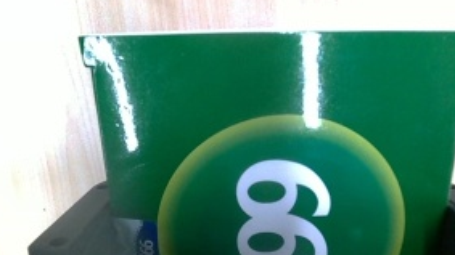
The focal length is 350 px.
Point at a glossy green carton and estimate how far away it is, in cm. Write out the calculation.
Location: (280, 133)
Endpoints: (111, 198), (446, 198)
Size in pixels = 446 − 111 = 335 px
Physical size ≈ 7.4 cm
Distance from the camera = focal length × physical size ÷ size in pixels = 350 × 7.4 ÷ 335 = 7.7 cm
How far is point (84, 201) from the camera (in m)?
0.083
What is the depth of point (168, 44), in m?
0.067
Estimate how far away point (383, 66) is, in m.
0.067
